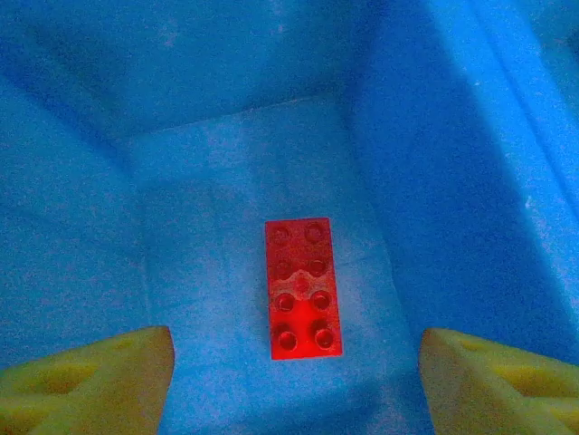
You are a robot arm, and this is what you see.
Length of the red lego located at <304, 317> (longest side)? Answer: ~6.0 cm
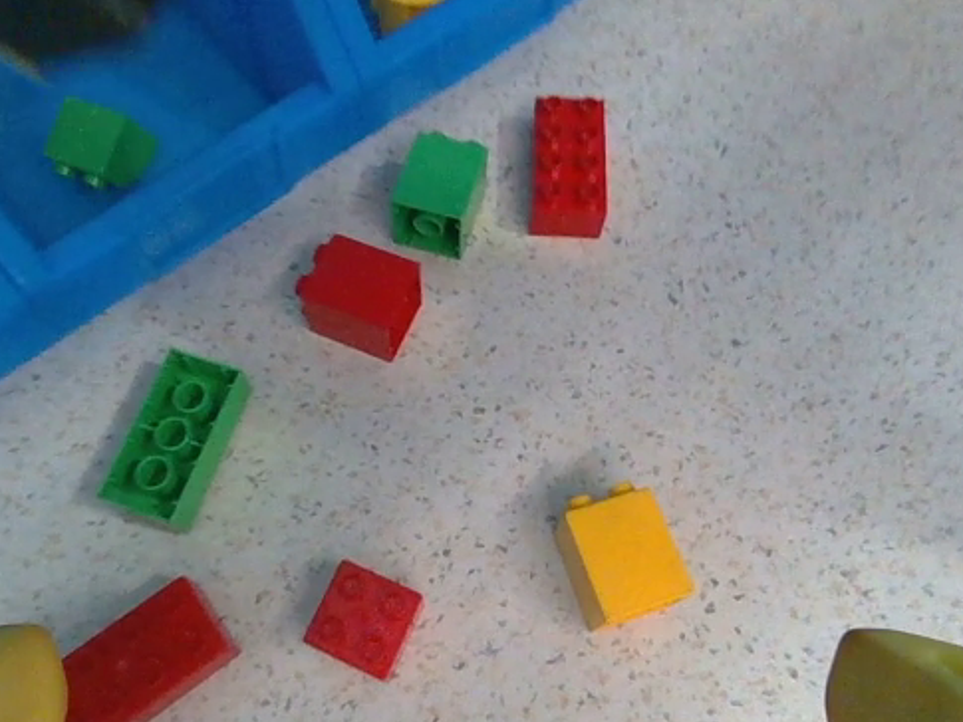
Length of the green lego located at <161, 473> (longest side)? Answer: ~6.3 cm
